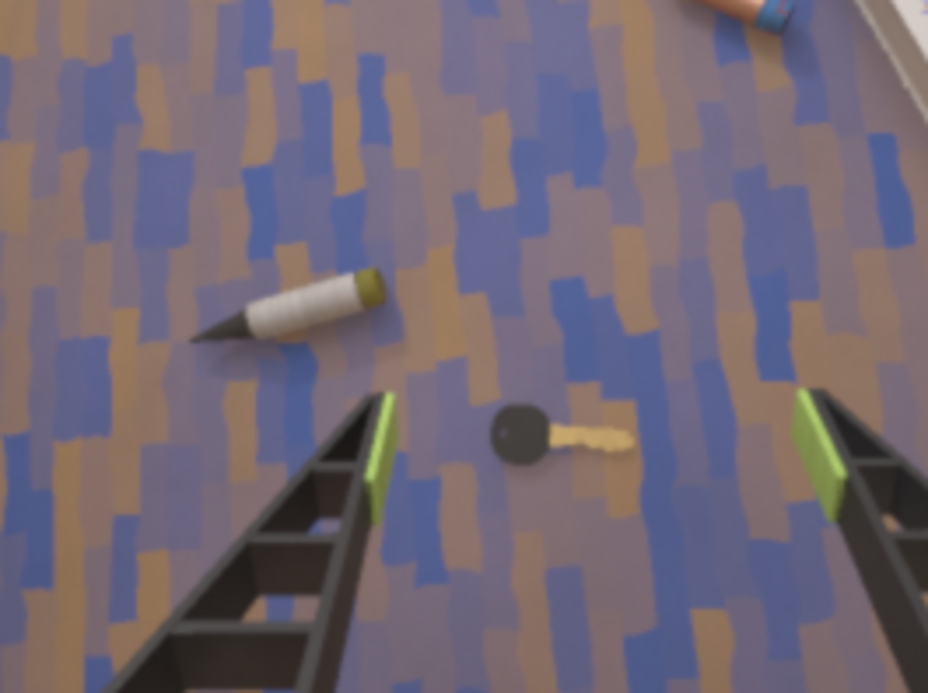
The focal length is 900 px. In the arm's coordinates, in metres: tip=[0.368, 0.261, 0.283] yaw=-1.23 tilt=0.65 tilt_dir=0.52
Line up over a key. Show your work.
Key: pixel (541, 435)
Where the gripper would land if lowered straight down: (628, 417)
Gap right in the image ≈ -0.034 m
Gap up in the image ≈ -0.007 m
Image right, in the arm's axes = (cos(yaw), sin(yaw)) = (cos(-1.23), sin(-1.23)) = (0.334, -0.942)
Image up, in the arm's axes = (-sin(yaw), cos(yaw)) = (0.942, 0.334)
Move = gap right × image right + gap up × image up = -0.034 × (0.334, -0.942) + (-0.007) × (0.942, 0.334) = (-0.018, 0.030) m
New position = tip + move = (0.368, 0.261) + (-0.018, 0.030) = (0.350, 0.291) m
Distance to move = √((-0.018)² + 0.030²) = 0.035 m
Lined up to begin with (within 0.02 m)? 0.035 ≥ 0.02, so no
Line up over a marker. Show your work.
Marker: pixel (302, 309)
Where the gripper would land if lowered straight down: (628, 417)
Gap right in the image ≈ -0.129 m
Gap up in the image ≈ 0.044 m
Image right, in the arm's axes = (cos(yaw), sin(yaw)) = (cos(-1.23), sin(-1.23)) = (0.334, -0.942)
Image up, in the arm's axes = (-sin(yaw), cos(yaw)) = (0.942, 0.334)
Move = gap right × image right + gap up × image up = -0.129 × (0.334, -0.942) + 0.044 × (0.942, 0.334) = (-0.002, 0.136) m
New position = tip + move = (0.368, 0.261) + (-0.002, 0.136) = (0.366, 0.397) m
Distance to move = √((-0.002)² + 0.136²) = 0.136 m
Lined up to begin with (within 0.02 m)? 0.136 ≥ 0.02, so no
